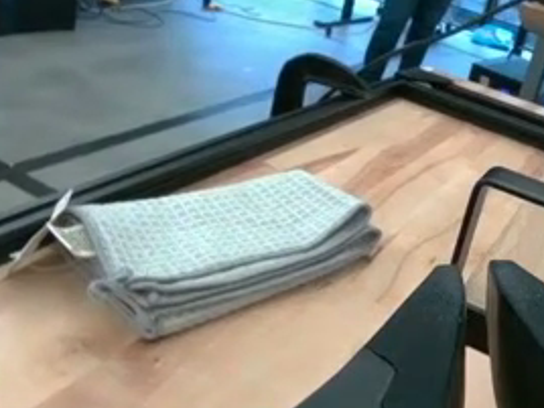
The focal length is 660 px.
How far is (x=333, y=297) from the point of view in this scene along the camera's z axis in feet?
1.358

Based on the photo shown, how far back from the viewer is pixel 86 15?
3939 millimetres

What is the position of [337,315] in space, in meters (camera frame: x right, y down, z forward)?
(0.041, 0.067, 0.398)

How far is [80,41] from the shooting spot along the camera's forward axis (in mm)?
3517

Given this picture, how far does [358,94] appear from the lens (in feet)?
2.367

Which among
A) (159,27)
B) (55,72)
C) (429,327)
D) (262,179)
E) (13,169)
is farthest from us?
(159,27)

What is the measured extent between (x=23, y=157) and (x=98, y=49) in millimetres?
1256

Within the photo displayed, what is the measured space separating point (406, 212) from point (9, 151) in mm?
2118

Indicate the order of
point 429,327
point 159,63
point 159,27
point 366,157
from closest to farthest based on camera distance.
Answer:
point 429,327 → point 366,157 → point 159,63 → point 159,27

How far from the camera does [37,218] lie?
41.6 centimetres

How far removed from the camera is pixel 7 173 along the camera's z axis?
7.432 ft

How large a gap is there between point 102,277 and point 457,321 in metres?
0.310

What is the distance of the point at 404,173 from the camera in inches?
23.59

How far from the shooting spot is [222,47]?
12.615ft

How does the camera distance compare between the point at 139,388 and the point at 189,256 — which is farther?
the point at 189,256

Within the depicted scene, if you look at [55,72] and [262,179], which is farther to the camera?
[55,72]

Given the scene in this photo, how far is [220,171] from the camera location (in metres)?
0.545

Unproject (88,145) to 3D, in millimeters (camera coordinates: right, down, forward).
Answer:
(-636, -214, 2526)

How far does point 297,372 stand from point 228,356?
3.7 centimetres

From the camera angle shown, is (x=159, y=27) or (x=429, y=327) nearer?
(x=429, y=327)

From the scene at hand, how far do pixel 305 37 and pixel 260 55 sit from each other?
63.9 cm

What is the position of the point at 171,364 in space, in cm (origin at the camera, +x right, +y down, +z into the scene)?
(-4.7, 7.9, 34.7)

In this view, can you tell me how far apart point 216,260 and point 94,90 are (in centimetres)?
276.8
